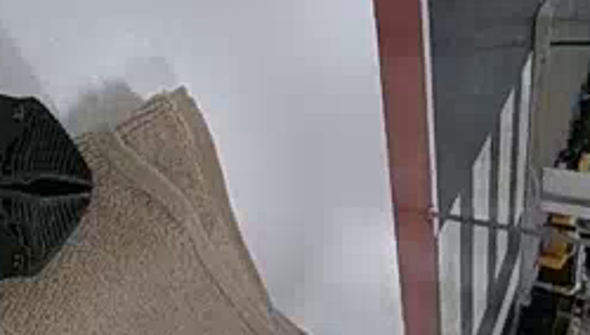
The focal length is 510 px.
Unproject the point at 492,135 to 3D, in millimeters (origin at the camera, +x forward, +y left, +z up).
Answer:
(3951, -1435, 230)

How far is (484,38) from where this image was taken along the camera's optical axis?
3.444 m

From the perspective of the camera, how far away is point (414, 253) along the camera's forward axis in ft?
9.491

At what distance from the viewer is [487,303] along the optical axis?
15.212ft

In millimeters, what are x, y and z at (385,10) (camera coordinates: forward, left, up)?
(2212, -371, 655)

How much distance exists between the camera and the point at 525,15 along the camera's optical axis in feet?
14.070

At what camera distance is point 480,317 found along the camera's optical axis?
4.488 meters

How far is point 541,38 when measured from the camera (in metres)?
4.863

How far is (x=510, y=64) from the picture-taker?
4130 millimetres

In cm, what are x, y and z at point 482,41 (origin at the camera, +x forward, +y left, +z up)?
(341.7, -117.6, 79.9)

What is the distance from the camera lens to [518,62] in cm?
431.6

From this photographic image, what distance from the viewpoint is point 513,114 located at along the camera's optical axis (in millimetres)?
4426
